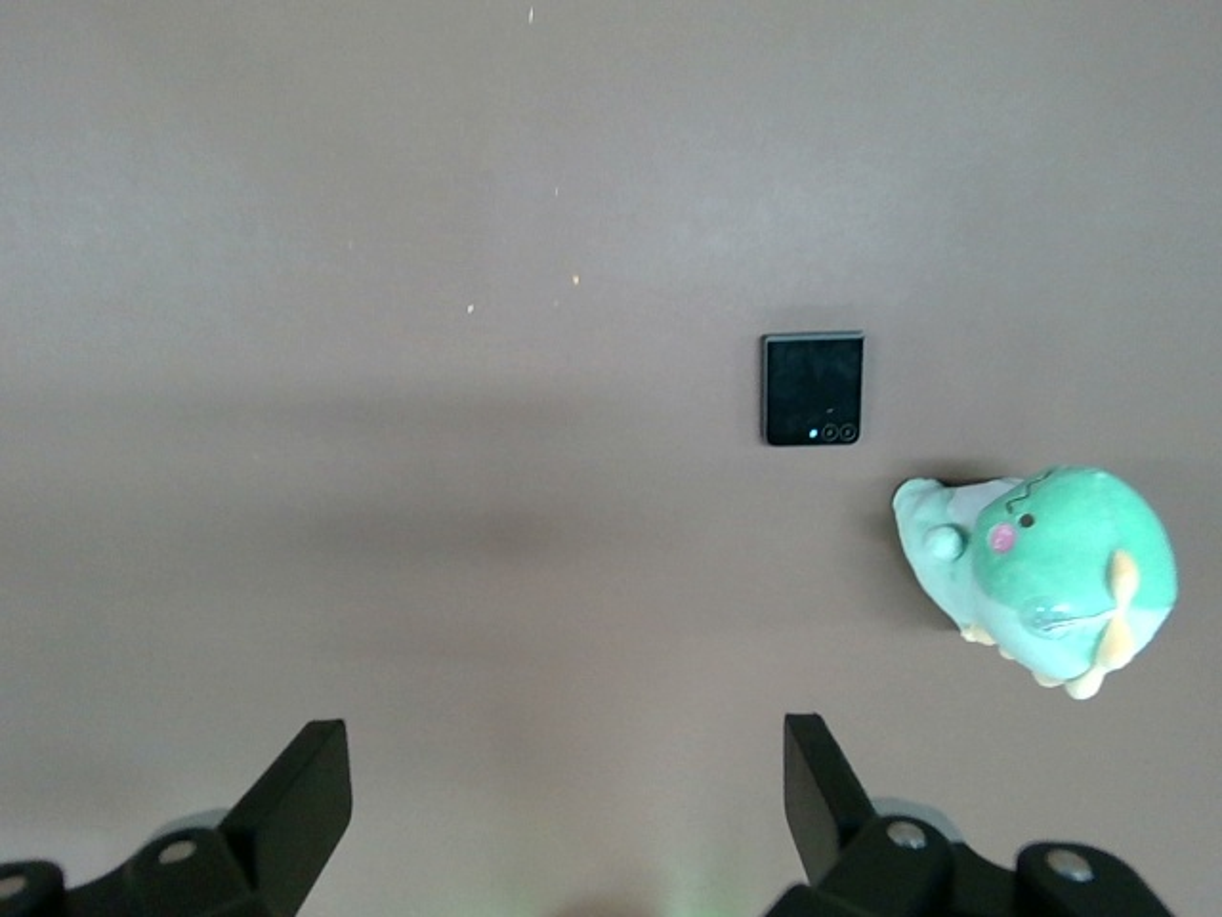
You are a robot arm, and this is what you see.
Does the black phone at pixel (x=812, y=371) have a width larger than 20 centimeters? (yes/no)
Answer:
no
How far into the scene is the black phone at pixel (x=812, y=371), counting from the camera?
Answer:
roughly 21.3 inches
